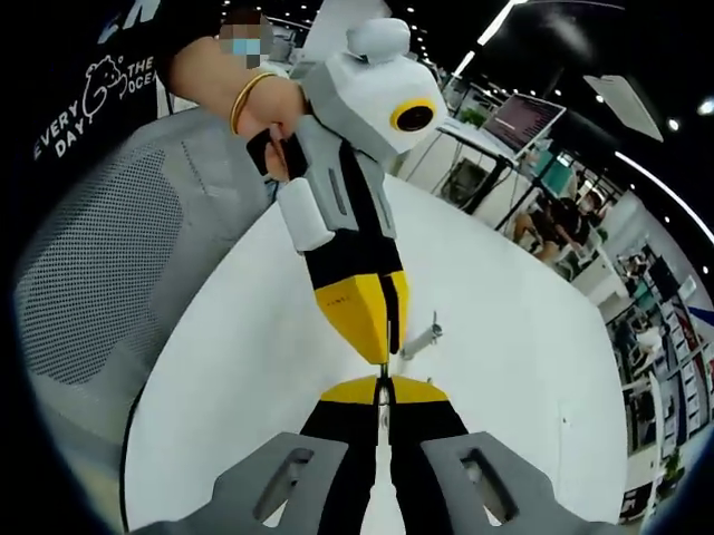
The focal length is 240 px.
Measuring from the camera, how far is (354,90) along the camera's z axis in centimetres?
8.7

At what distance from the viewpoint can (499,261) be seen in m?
0.464

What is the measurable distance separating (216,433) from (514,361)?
387 mm

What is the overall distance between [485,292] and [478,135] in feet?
1.695

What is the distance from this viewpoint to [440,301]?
1.046 ft

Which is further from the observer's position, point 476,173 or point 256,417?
point 476,173

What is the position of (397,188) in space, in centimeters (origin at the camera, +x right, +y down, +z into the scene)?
(5.7, -18.0, 48.6)

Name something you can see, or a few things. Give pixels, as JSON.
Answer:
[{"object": "black t-shirt", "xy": [124, 66]}]

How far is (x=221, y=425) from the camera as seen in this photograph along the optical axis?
5.34 inches

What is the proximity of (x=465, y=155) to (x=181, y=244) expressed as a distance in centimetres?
200.2

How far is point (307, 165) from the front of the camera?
0.314ft

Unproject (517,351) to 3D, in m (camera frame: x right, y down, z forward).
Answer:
(0.233, 0.127, 0.313)

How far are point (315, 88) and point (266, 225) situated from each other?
227mm

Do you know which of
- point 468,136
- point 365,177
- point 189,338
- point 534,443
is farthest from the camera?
point 468,136

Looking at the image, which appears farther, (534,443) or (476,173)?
(476,173)

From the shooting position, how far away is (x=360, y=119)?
107mm

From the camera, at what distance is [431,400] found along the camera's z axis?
0.262 feet

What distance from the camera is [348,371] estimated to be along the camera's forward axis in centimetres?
21.3
